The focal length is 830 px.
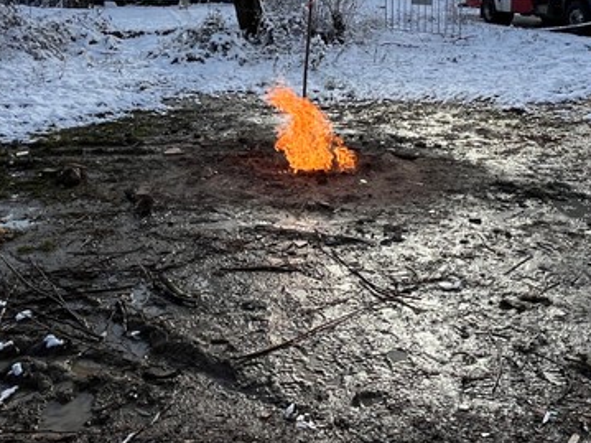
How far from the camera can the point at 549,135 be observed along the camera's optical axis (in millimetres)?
11090

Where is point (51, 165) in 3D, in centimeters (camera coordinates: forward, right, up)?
(955, -274, 63)

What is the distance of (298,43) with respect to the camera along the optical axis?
19.8m

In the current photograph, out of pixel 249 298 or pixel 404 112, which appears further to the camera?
pixel 404 112

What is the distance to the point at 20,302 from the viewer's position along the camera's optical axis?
18.4ft

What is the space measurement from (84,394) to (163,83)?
12.4m

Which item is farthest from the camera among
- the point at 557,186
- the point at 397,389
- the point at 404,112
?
the point at 404,112

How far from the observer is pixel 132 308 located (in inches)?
216

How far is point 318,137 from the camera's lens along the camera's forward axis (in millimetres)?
9668

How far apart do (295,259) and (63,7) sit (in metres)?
27.0

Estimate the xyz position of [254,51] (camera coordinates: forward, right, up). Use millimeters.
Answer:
(19029, -916, 3838)

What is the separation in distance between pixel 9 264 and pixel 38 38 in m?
12.5

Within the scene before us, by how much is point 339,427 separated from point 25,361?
1.90 m

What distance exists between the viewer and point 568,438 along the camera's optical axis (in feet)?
12.6

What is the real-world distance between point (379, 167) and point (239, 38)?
11072 millimetres

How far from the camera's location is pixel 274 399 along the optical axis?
4270mm

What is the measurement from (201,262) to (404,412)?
2.65 meters

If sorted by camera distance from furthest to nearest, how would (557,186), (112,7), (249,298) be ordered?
(112,7)
(557,186)
(249,298)

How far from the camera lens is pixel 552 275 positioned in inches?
234

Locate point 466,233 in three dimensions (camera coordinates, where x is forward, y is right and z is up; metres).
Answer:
(6.94, 1.45, -0.10)

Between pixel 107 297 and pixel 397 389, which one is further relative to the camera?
pixel 107 297

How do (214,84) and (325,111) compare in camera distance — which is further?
(214,84)

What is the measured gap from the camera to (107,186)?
8627mm
